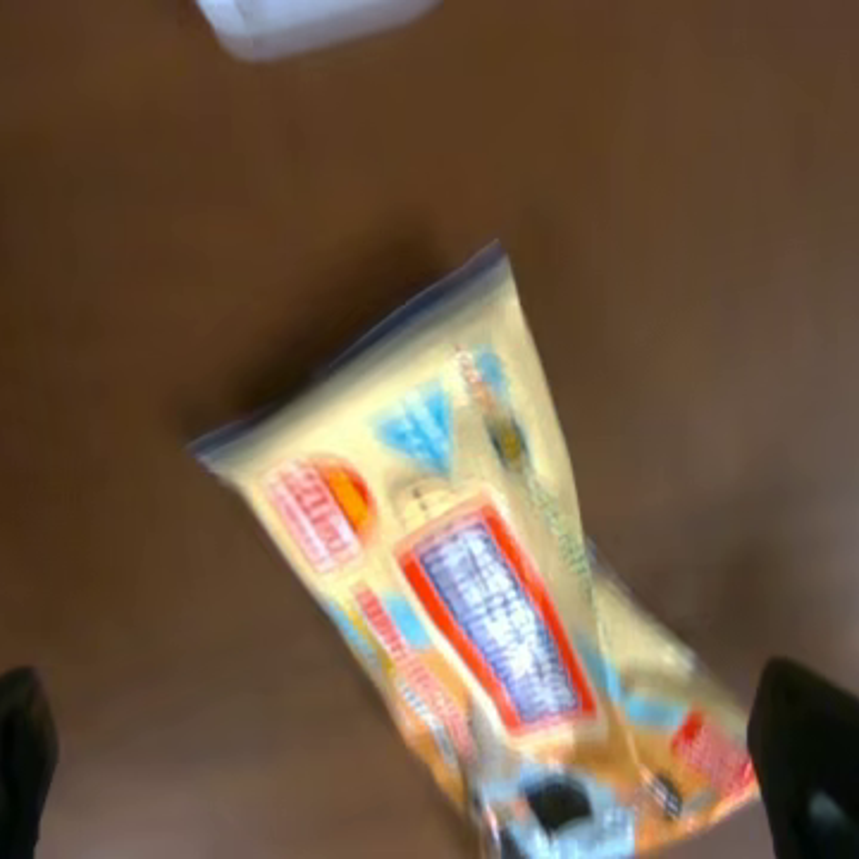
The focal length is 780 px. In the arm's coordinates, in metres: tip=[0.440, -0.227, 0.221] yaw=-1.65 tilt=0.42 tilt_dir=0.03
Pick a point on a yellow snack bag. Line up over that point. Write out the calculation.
Yellow snack bag: at (573, 728)
Going straight down, the gripper lands at: (429, 503)
Error right in the image ≈ 0.054 m
Error up in the image ≈ -0.083 m
Image right, in the arm's axes = (cos(yaw), sin(yaw)) = (cos(-1.65), sin(-1.65)) = (-0.079, -0.997)
Image up, in the arm's axes = (-sin(yaw), cos(yaw)) = (0.997, -0.079)
Move = error right · image right + error up · image up = 0.054 · (-0.079, -0.997) + (-0.083) · (0.997, -0.079) = (-0.087, -0.047) m
New position = tip + move = (0.440, -0.227) + (-0.087, -0.047) = (0.353, -0.274) m
Distance to move = √((-0.087)² + (-0.047)²) = 0.099 m
Lined up to begin with (within 0.02 m)? 0.099 ≥ 0.02, so no
